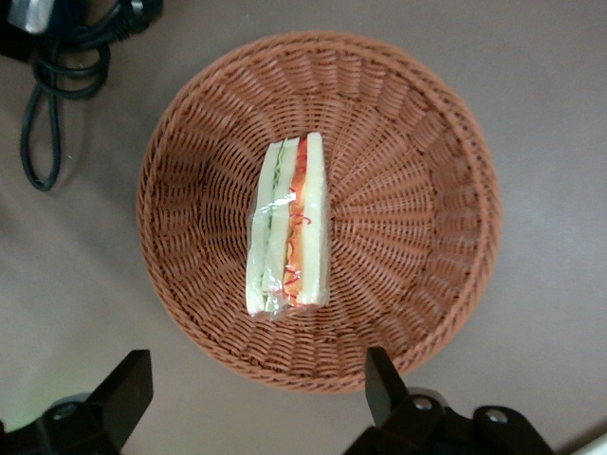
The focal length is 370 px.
> The surface at 212,169 is further than the sandwich at 288,227 by how much?
85 mm
> Which is the far one, the basket at 426,189 or the surface at 529,432?
the basket at 426,189
> Now determine: the surface at 393,374 or the surface at 269,136, which is farther from the camera?
the surface at 269,136
> Please report the distance between the lens and the surface at 564,175.
310 mm
> depth from camera for the surface at 179,152
314 mm
> depth from camera for the surface at 59,75
353 mm
> So how far is the surface at 564,175 from the sandwich at 288,227?
242 mm
